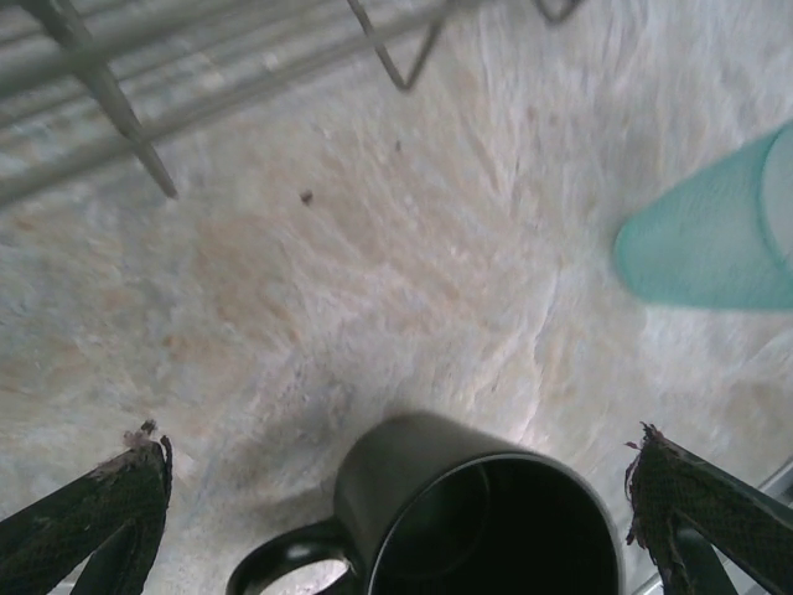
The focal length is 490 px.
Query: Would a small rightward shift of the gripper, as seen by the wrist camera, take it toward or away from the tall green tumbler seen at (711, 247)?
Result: toward
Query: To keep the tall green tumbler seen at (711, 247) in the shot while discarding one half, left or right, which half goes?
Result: left
